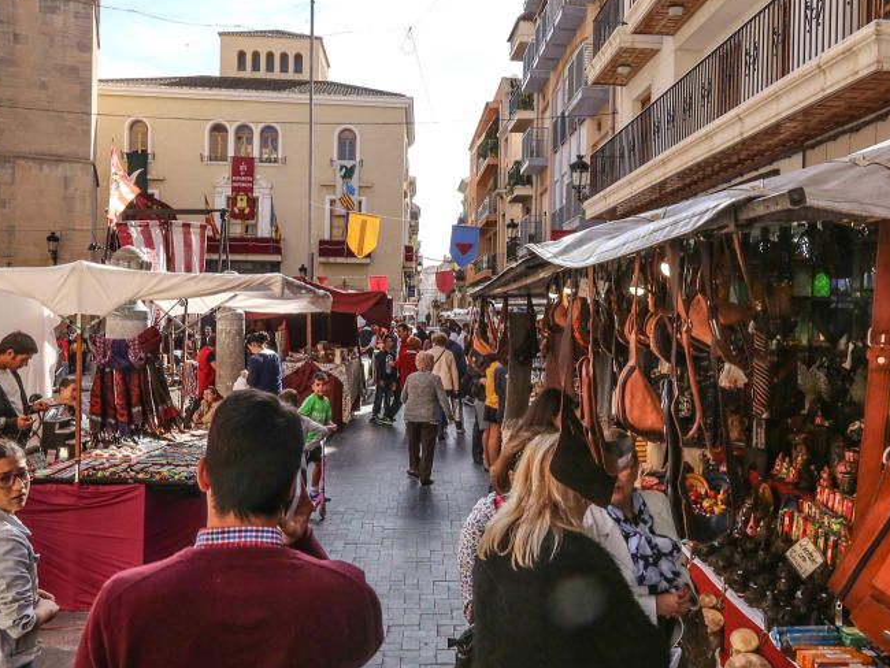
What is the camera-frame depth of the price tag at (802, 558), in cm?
489.8
